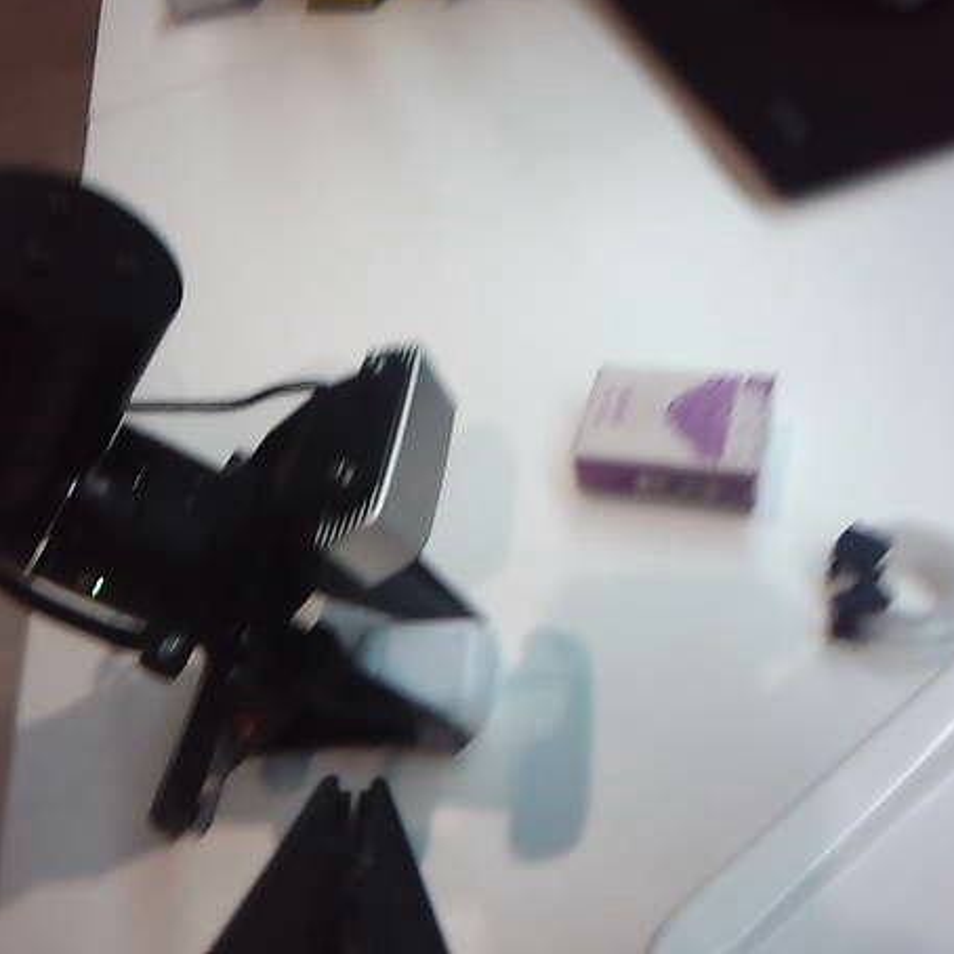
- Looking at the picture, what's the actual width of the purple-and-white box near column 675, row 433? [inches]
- approximately 2.9 inches
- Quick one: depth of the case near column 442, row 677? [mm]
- approximately 352 millimetres
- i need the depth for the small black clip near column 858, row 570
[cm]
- approximately 34.5 centimetres
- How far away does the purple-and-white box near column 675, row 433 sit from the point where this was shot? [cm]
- approximately 39.0 centimetres
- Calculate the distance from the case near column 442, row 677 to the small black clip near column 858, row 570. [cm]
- approximately 15.5 centimetres
